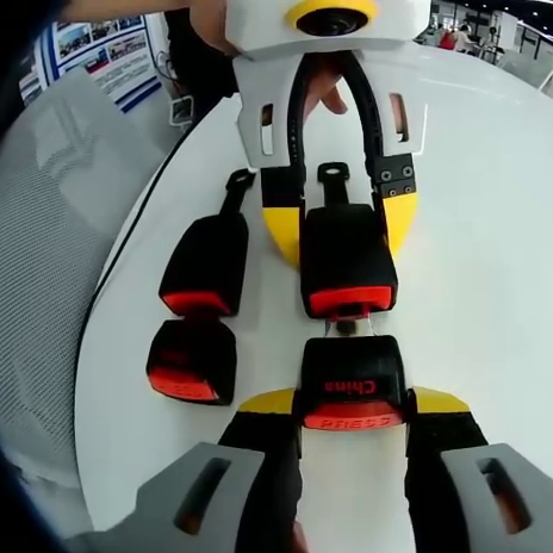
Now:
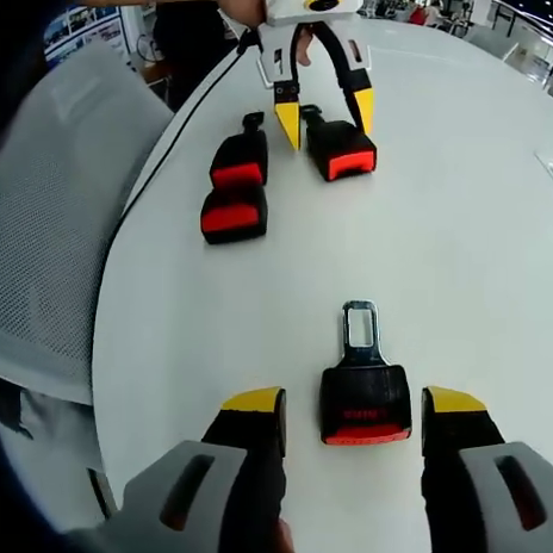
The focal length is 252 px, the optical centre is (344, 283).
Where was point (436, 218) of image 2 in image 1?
[484, 374]
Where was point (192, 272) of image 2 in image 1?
[155, 420]
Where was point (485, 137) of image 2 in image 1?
[546, 205]
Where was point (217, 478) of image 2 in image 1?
on the gripper
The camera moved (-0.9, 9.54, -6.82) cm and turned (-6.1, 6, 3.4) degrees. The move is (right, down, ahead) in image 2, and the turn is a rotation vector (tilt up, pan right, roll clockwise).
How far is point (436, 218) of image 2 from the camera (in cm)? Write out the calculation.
Same point in image 1: (484, 374)
Lens distortion: too large to triangulate
Estimated depth ≈ 21.3 cm
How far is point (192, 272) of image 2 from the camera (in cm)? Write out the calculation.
Same point in image 1: (155, 420)
Lens distortion: too large to triangulate
Estimated depth ≈ 17.7 cm
